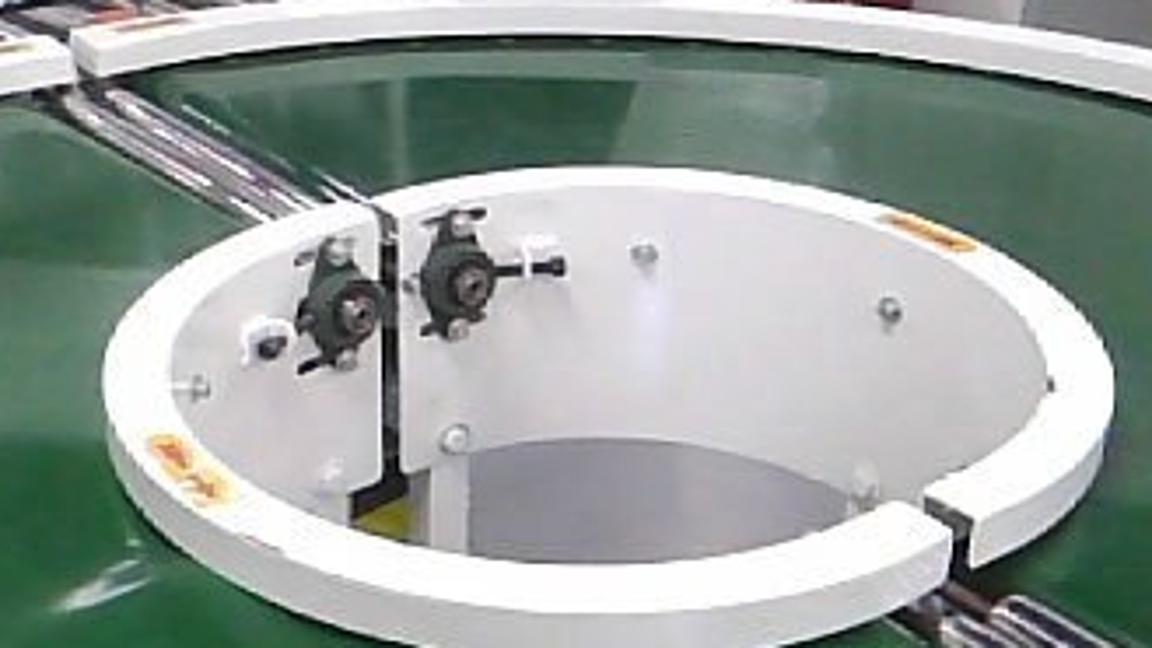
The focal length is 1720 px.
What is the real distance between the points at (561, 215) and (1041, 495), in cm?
50.6
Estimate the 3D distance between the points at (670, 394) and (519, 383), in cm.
12.4
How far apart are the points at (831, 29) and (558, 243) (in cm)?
57.1
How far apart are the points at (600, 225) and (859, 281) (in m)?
0.21
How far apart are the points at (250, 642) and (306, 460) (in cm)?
45.5
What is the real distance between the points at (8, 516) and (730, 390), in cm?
63.9
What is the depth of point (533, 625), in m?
0.84
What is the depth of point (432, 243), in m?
1.33
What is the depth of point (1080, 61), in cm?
169.7
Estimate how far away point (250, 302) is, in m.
1.22
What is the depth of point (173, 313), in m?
1.14
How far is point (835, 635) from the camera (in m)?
0.87
